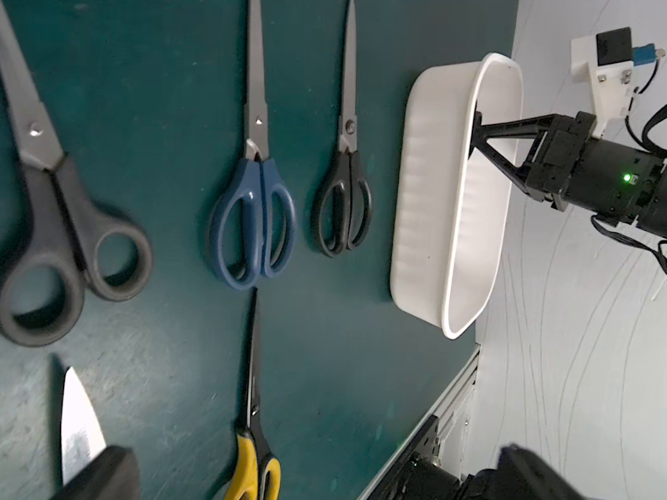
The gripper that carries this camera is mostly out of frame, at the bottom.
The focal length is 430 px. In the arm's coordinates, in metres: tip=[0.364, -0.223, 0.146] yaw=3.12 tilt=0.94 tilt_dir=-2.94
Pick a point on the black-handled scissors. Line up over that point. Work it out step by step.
Black-handled scissors: at (344, 189)
Where the gripper would land: (56, 309)
Gap right in the image ≈ 0.196 m
Gap up in the image ≈ 0.013 m
Image right, in the arm's axes = (cos(yaw), sin(yaw)) = (cos(3.12), sin(3.12)) = (-1.000, 0.022)
Image up, in the arm's axes = (-sin(yaw), cos(yaw)) = (-0.022, -1.000)
Move = gap right × image right + gap up × image up = 0.196 × (-1.000, 0.022) + 0.013 × (-0.022, -1.000) = (-0.196, -0.009) m
Goal = tip + move = (0.364, -0.223) + (-0.196, -0.009) = (0.168, -0.232) m
Length of the move = √((-0.196)² + (-0.009)²) = 0.196 m
Lined up to begin with (within 0.02 m)? 0.196 ≥ 0.02, so no
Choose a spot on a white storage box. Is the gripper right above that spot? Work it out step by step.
White storage box: at (454, 191)
Where the gripper would land: (56, 309)
Gap right in the image ≈ 0.282 m
Gap up in the image ≈ 0.003 m
Image right, in the arm's axes = (cos(yaw), sin(yaw)) = (cos(3.12), sin(3.12)) = (-1.000, 0.022)
Image up, in the arm's axes = (-sin(yaw), cos(yaw)) = (-0.022, -1.000)
Move = gap right × image right + gap up × image up = 0.282 × (-1.000, 0.022) + 0.003 × (-0.022, -1.000) = (-0.282, 0.003) m
Goal = tip + move = (0.364, -0.223) + (-0.282, 0.003) = (0.082, -0.220) m
Length of the move = √((-0.282)² + 0.003²) = 0.282 m
Lined up (within 0.02 m)? 0.282 ≥ 0.02, so no
